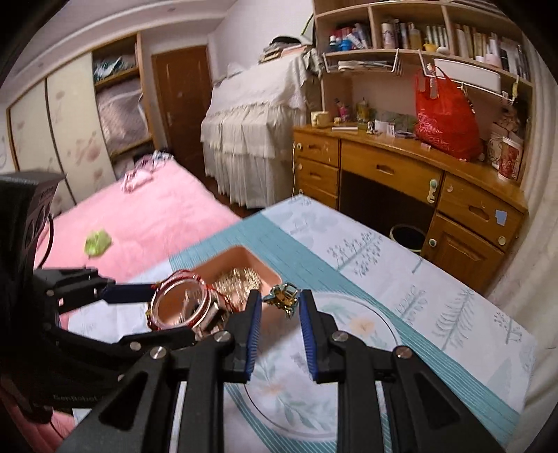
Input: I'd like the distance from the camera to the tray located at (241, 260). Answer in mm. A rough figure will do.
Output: 341 millimeters
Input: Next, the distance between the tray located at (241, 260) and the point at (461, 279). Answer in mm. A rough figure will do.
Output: 834 millimeters
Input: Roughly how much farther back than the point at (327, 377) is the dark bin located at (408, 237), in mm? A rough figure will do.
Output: 960 millimeters
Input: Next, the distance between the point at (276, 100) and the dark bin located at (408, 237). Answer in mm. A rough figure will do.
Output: 1111 millimeters
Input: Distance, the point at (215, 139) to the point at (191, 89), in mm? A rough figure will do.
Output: 1674 millimeters
